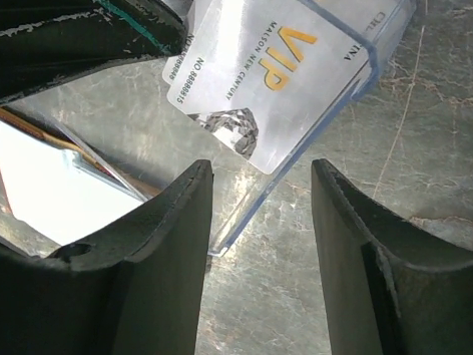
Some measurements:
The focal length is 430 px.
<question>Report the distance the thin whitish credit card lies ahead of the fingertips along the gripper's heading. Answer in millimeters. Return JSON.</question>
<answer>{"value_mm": 33}</answer>
